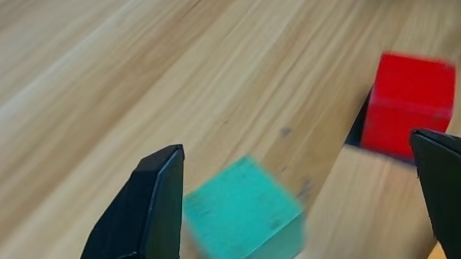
If I poke the left side of the red block @ 411,97, as seen in the image, does it move closer to the green block @ 244,220? no
Which side of the red block @ 411,97, left or right, should a spoon go if it must sit between the red block @ 411,97 and the green block @ 244,220 in the picture? left
If the image is revealed gradually from the bottom up, which of the red block @ 411,97 or the green block @ 244,220 appears last? the red block
